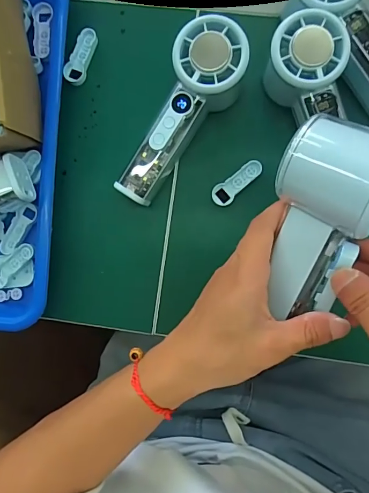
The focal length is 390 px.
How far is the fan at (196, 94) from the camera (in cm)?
31.6
